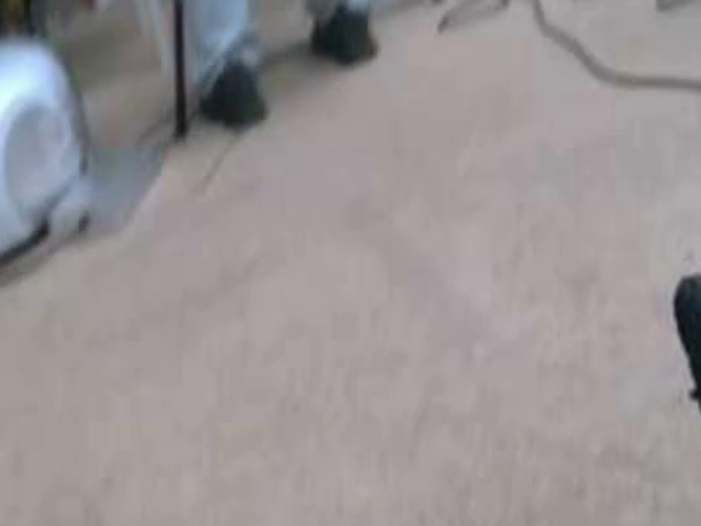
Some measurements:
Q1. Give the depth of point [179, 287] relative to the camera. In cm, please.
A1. 109.5 cm

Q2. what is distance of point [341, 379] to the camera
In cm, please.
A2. 84.5 cm

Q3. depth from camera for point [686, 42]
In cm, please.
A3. 134.7 cm

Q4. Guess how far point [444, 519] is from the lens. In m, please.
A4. 0.664 m

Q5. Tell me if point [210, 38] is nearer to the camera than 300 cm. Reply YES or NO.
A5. YES

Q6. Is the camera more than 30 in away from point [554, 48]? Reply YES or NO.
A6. YES

